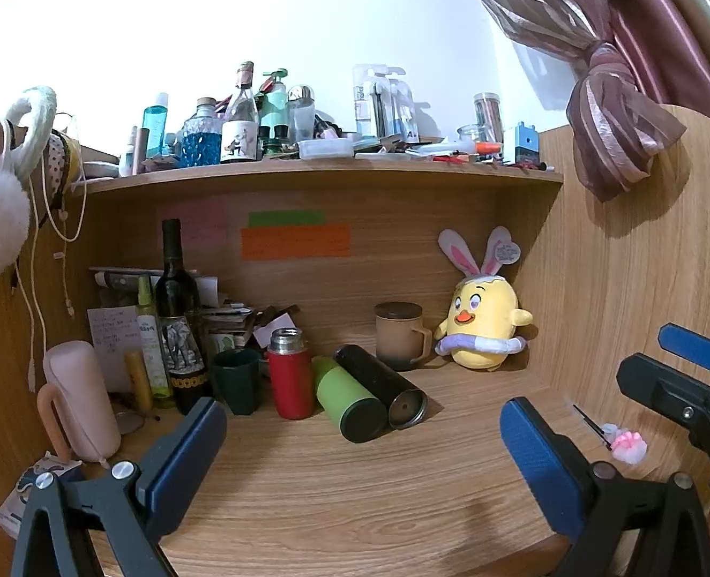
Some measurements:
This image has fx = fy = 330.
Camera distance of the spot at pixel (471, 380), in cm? Looks like 55.9 cm.
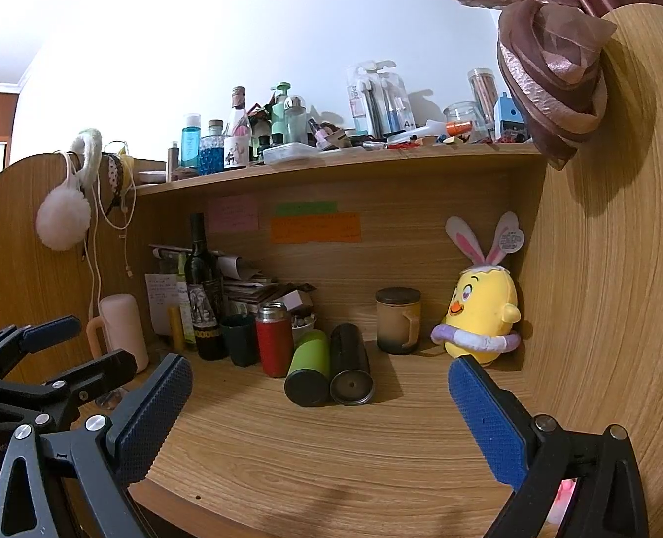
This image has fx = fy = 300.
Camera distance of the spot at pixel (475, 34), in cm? Looks like 49.0 cm.
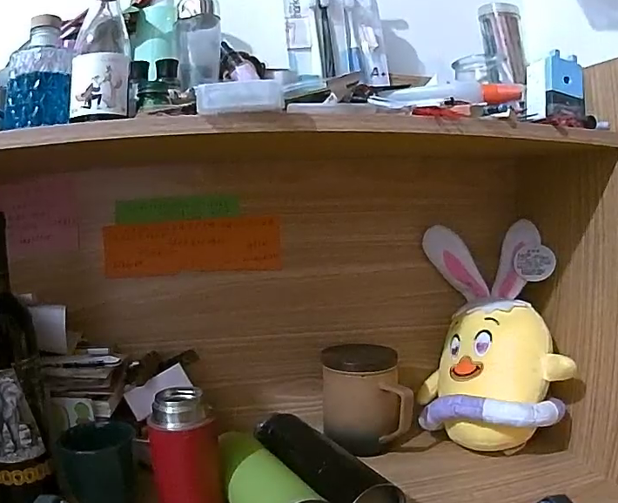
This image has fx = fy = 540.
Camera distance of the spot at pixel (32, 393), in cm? Looks like 42.2 cm.
